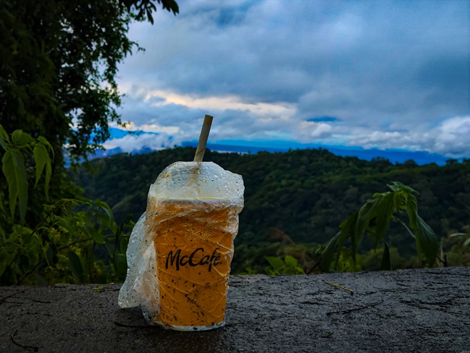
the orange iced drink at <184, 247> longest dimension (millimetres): 164
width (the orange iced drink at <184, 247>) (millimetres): 100
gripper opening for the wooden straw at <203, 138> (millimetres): 8
